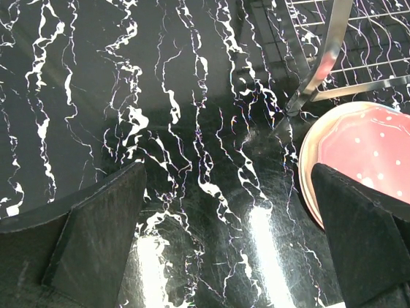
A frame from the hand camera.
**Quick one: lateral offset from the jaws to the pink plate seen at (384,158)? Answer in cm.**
right 20.6

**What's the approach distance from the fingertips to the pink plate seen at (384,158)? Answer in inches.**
5.8

